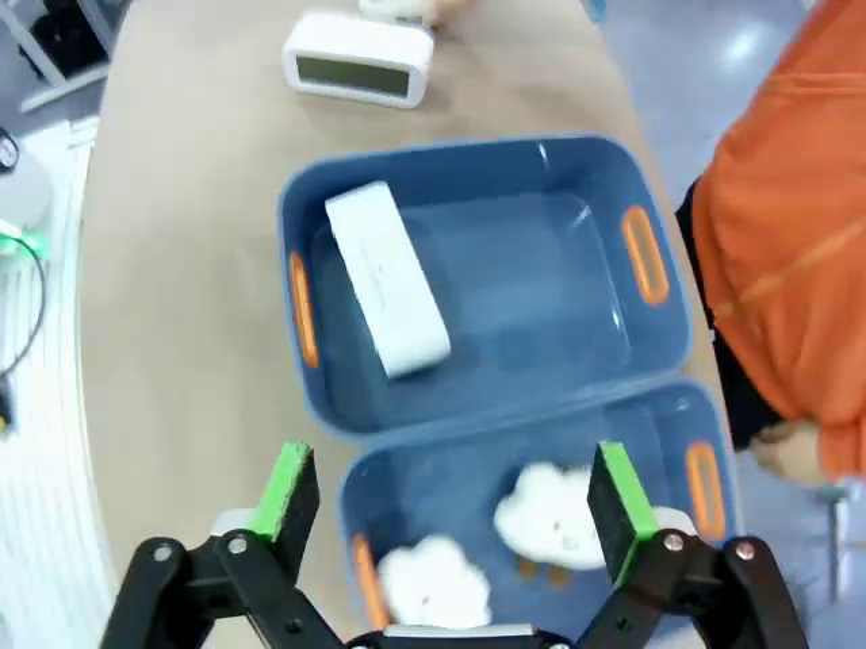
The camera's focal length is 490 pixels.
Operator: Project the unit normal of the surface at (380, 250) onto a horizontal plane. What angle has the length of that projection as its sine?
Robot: 1°
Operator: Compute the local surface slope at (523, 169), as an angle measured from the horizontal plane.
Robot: 87°
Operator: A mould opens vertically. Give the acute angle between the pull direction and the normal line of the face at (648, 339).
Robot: 85°
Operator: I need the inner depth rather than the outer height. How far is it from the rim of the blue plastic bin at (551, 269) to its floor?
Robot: 8.4 cm
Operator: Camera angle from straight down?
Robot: 14°
